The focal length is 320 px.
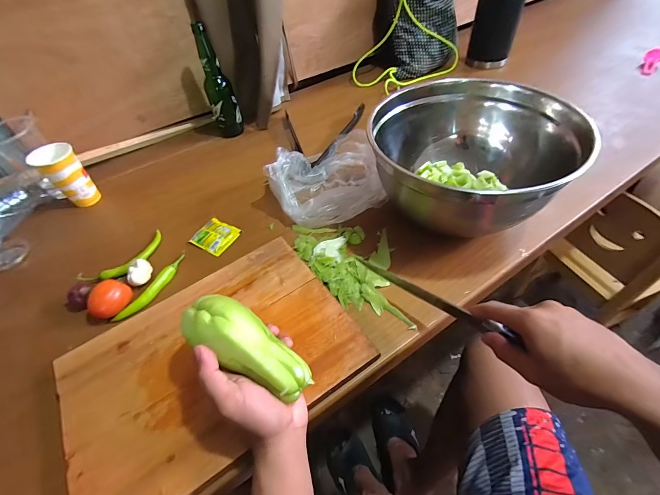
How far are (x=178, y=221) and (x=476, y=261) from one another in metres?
0.566

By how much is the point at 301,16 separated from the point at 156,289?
774 millimetres

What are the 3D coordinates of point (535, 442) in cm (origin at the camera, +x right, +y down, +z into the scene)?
(31.4, 29.8, 48.3)

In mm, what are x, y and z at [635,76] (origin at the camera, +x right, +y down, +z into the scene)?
(862, -481, 890)

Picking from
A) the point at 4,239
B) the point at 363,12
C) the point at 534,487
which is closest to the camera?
the point at 534,487

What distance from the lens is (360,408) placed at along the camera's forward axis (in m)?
1.071

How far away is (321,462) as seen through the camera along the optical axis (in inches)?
39.69

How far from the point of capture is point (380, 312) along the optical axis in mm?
461

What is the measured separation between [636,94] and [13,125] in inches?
56.00

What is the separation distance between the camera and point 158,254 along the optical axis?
0.567 m

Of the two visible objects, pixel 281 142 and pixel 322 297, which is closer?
pixel 322 297

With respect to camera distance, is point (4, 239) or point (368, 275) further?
point (4, 239)

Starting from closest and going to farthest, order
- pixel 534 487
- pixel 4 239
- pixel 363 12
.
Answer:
pixel 534 487 < pixel 4 239 < pixel 363 12

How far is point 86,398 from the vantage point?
1.269ft

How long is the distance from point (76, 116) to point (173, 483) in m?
0.744

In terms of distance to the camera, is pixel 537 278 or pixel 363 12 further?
pixel 537 278

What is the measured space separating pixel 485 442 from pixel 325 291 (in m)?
0.374

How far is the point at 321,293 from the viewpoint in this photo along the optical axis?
465 mm

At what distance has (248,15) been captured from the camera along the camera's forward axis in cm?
73.3

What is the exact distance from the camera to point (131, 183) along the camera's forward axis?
73.2 cm

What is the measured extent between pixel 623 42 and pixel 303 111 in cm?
106.6

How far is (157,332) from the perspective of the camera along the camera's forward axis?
1.469 feet

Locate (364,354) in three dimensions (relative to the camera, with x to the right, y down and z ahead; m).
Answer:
(0.043, 0.135, 0.399)
